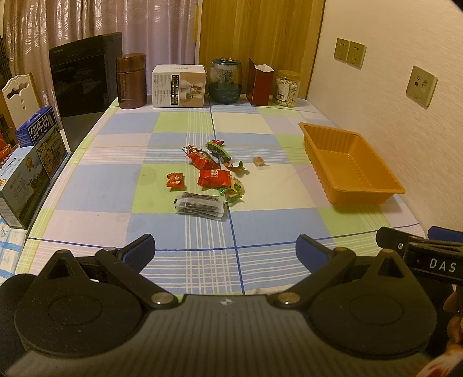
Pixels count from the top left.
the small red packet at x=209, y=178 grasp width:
4cm
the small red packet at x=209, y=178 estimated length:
6cm
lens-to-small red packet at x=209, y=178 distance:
41cm
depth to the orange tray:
50cm
